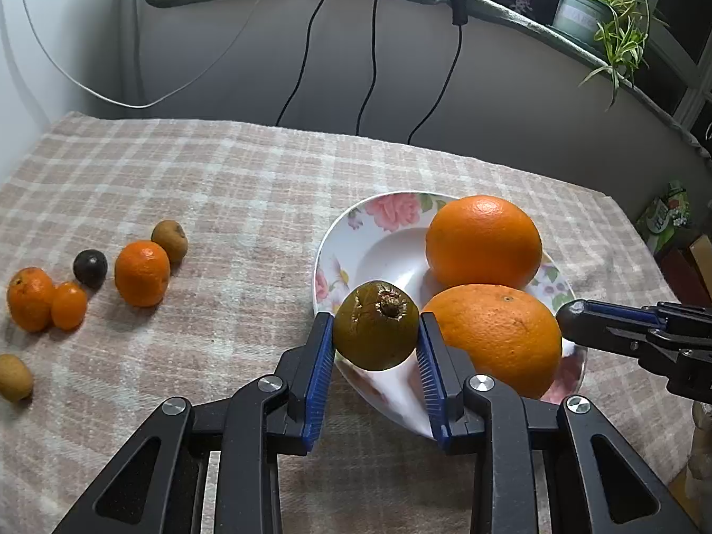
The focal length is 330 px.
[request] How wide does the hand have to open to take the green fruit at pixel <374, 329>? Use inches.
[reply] 1.2
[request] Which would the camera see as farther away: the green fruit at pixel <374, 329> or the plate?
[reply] plate
